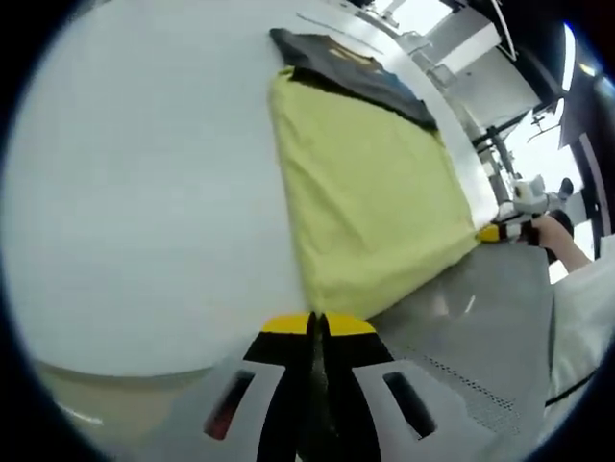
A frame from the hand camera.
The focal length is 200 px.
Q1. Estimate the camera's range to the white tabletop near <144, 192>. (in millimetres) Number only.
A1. 90

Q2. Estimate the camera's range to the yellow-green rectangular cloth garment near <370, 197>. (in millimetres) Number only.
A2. 175

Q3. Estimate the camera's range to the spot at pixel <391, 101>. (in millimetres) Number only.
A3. 266

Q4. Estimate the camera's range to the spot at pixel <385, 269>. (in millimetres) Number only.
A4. 159

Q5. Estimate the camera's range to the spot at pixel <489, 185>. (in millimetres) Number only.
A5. 568

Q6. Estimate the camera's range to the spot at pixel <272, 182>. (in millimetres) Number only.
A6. 134

